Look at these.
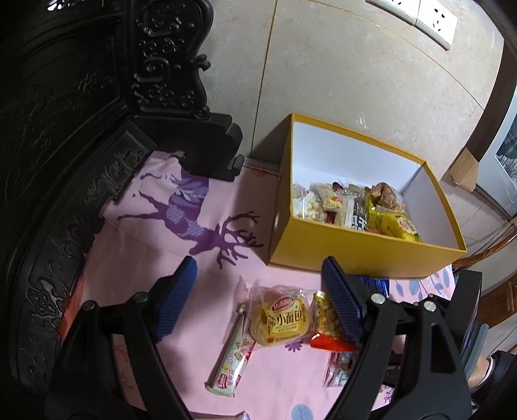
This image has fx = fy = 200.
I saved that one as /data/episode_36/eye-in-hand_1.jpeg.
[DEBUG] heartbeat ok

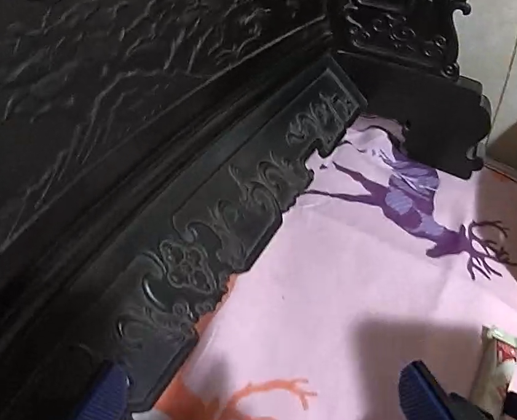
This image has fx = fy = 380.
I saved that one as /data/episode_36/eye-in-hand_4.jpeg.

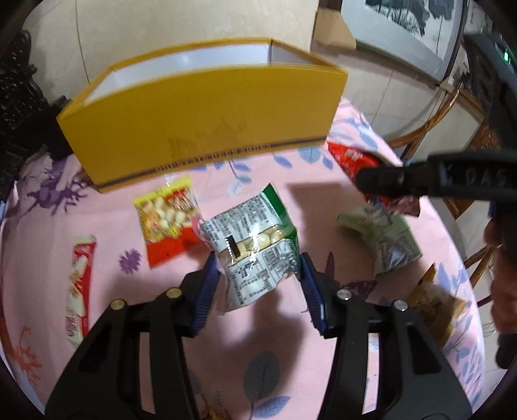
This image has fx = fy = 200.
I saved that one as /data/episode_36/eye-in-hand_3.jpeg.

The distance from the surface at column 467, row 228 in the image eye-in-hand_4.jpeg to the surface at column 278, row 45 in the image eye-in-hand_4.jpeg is 0.255m.
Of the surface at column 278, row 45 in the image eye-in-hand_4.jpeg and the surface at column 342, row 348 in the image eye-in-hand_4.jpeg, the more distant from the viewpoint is the surface at column 278, row 45 in the image eye-in-hand_4.jpeg.
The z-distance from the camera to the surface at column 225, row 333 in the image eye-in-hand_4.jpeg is 0.270m.
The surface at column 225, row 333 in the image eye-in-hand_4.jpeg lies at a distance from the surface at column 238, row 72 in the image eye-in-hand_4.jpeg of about 0.192m.
